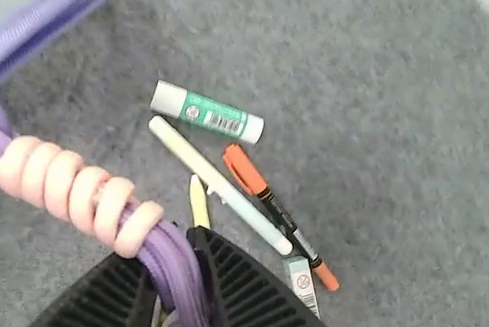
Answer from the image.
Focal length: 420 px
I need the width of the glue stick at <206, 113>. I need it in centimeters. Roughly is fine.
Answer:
Somewhere near 2 centimeters.
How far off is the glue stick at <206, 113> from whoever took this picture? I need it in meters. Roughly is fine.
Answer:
Approximately 0.30 meters.
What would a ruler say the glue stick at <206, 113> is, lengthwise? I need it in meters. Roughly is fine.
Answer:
Around 0.08 meters, longest side.
